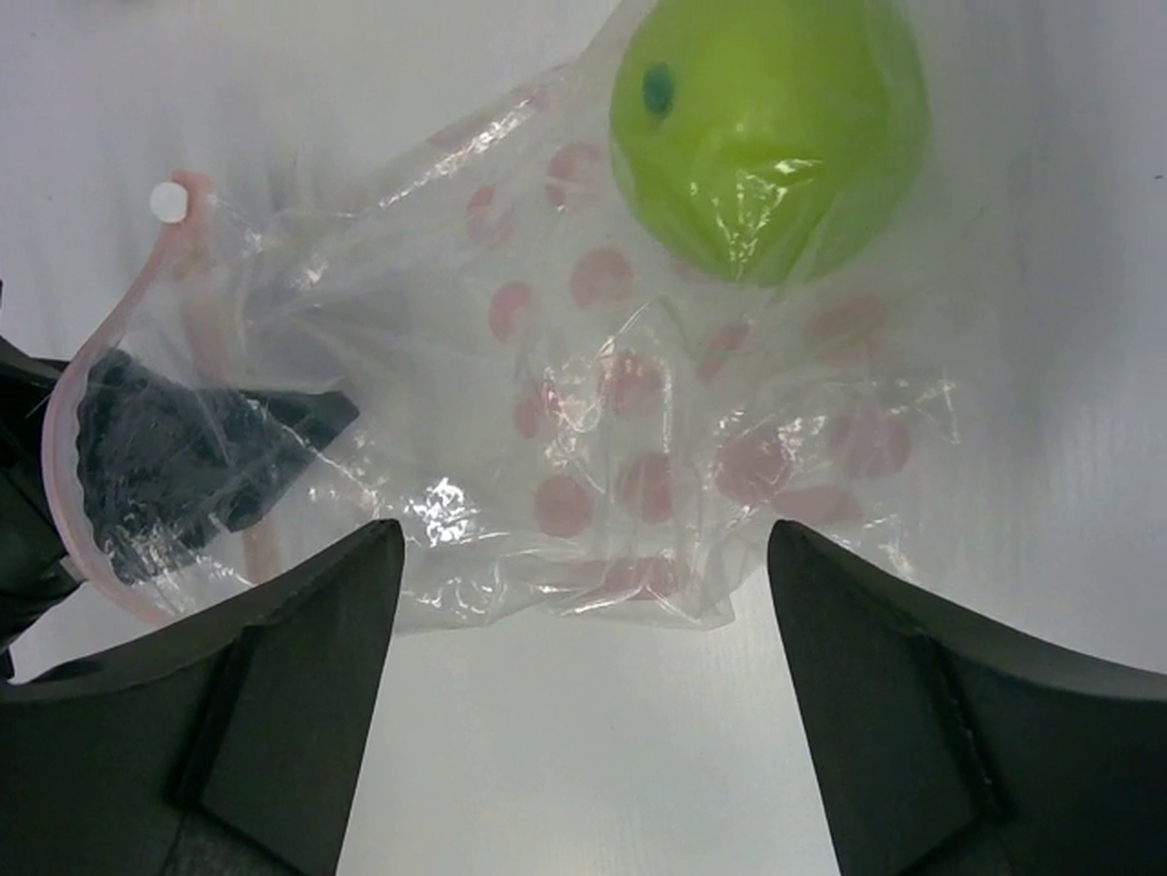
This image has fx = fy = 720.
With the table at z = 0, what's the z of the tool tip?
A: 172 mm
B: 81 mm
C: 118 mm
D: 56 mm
C
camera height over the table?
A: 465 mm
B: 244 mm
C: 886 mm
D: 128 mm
B
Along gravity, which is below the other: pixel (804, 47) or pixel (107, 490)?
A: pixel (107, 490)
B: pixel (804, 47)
B
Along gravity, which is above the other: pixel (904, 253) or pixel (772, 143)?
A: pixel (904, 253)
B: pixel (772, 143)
B
